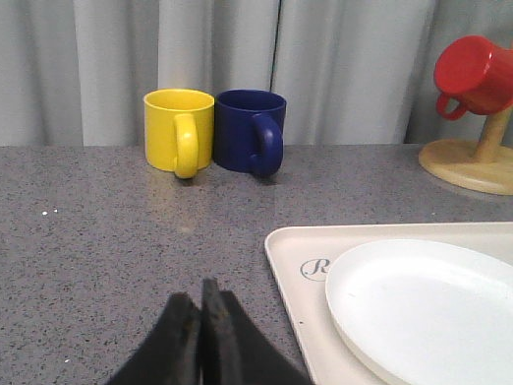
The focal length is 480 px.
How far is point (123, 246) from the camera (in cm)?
45.8
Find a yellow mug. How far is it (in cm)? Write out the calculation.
Location: (177, 113)
Opposite edges: (144, 133), (212, 133)
Span in pixels = 212 - 144 = 68 px
True span ~ 8.4 cm
Distance from the camera = focal length * true span / span in pixels = 480 * 8.4 / 68 = 59.3 cm
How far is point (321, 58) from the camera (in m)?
0.640
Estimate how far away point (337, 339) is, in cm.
35.9
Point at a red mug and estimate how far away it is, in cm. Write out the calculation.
Location: (475, 68)
Opposite edges: (473, 35), (473, 112)
Span in pixels = 112 - 35 = 77 px
True span ~ 8.3 cm
Distance from the camera = focal length * true span / span in pixels = 480 * 8.3 / 77 = 51.7 cm
